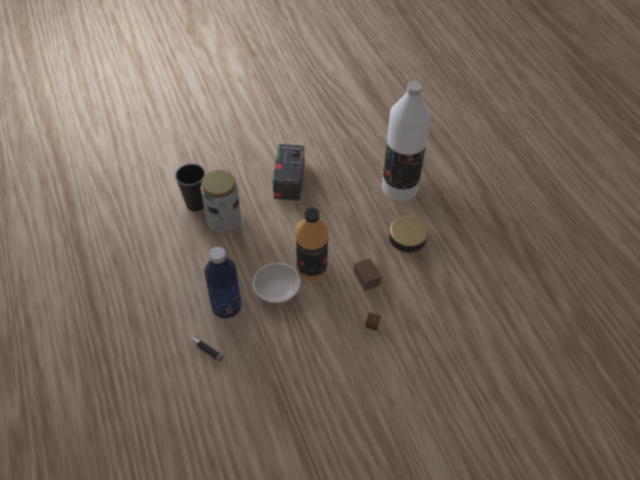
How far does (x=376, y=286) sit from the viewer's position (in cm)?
153.3

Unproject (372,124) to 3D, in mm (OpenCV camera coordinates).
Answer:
(137, -300, 1849)

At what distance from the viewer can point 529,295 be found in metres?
1.525

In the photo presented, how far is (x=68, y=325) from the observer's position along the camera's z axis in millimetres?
1469

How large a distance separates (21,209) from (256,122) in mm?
611

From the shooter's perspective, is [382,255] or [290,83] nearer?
[382,255]

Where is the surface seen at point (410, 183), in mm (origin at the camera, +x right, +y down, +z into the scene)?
(209, -131, 1643)

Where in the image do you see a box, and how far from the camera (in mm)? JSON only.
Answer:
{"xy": [289, 172], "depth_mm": 1650}

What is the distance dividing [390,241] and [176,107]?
2.309 feet

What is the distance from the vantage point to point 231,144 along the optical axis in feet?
5.901

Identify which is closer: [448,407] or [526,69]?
[448,407]

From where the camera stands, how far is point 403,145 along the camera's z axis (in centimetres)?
154.5

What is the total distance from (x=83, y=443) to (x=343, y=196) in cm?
78.6

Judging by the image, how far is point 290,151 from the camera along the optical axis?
1.692 m

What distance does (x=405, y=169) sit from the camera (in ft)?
5.256

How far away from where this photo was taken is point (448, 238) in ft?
5.310

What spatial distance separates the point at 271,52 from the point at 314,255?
0.804 m

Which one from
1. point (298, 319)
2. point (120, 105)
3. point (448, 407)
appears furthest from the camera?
point (120, 105)
